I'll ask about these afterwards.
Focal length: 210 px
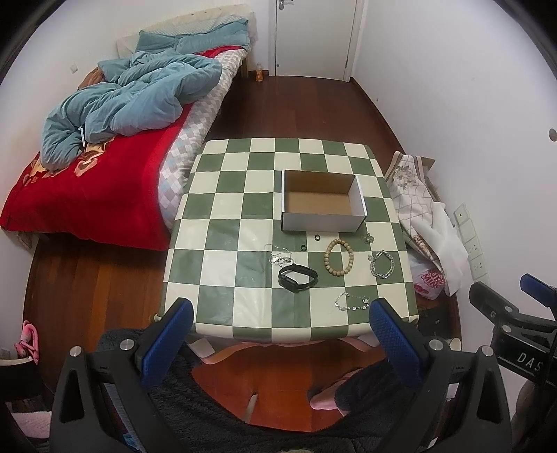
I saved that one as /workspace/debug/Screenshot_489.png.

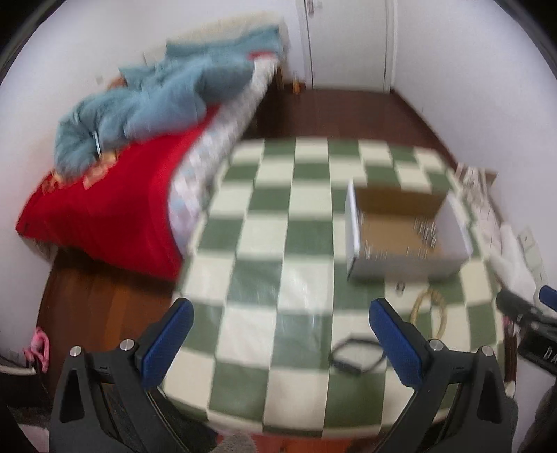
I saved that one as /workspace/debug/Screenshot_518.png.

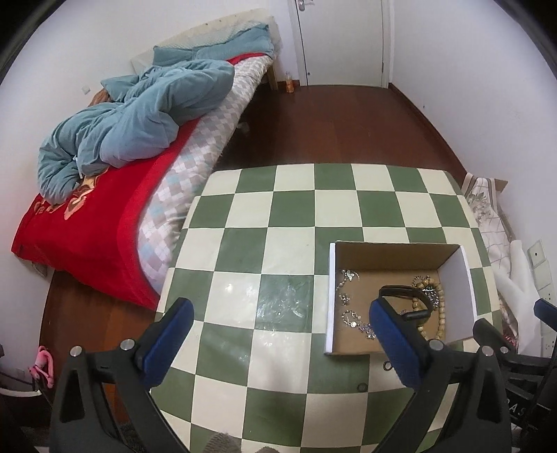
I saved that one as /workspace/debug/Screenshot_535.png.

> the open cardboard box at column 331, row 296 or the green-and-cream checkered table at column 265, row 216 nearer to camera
The open cardboard box
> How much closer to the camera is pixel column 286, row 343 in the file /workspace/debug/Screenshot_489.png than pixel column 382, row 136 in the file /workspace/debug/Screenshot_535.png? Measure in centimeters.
76.3 centimeters
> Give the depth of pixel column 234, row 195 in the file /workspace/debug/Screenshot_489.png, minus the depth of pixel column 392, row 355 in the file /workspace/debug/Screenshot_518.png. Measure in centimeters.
44.8 centimeters
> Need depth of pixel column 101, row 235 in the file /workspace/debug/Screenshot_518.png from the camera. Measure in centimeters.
Approximately 49.4 centimeters
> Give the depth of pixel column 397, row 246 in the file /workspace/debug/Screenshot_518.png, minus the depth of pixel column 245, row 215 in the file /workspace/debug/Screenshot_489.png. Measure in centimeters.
-19.1 centimeters
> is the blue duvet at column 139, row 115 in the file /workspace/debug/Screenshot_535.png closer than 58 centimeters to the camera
Yes
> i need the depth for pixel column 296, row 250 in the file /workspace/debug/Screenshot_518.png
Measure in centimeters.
Approximately 32.5 centimeters
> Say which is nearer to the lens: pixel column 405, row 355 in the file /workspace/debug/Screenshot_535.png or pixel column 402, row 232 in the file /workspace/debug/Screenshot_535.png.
Pixel column 405, row 355 in the file /workspace/debug/Screenshot_535.png
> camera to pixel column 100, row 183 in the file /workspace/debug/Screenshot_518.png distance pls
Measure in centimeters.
Approximately 45.3 centimeters
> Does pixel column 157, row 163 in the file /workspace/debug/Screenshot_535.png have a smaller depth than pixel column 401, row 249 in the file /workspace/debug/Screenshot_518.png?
No
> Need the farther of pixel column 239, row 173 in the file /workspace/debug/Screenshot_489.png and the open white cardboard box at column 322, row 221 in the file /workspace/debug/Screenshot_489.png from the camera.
Pixel column 239, row 173 in the file /workspace/debug/Screenshot_489.png
